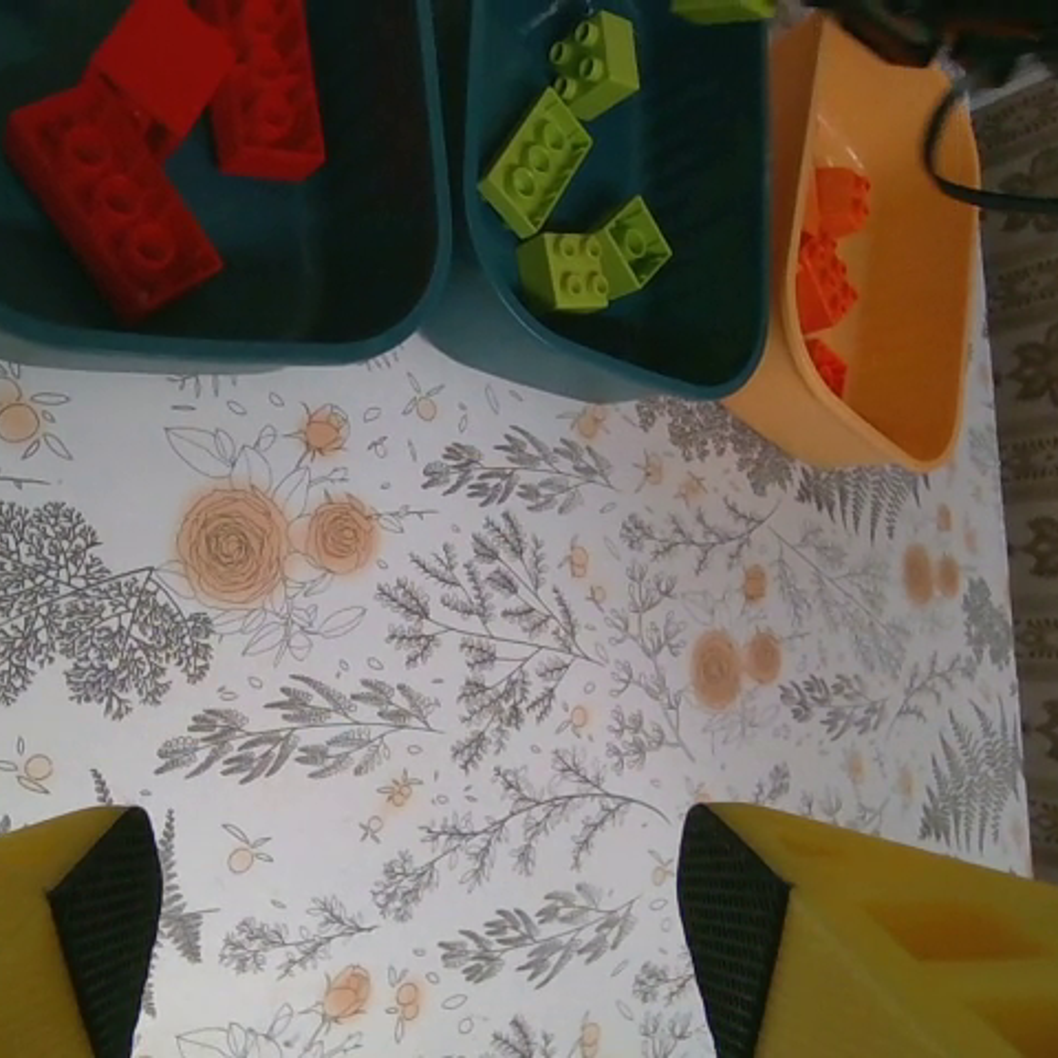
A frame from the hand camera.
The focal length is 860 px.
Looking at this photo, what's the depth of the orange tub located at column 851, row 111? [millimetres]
Approximately 508 mm.

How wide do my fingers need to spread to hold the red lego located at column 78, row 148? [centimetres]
Somewhere near 3.6 cm.

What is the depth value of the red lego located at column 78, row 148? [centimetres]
Roughly 25.0 cm.

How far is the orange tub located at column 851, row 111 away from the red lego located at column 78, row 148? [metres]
roughly 0.467 m

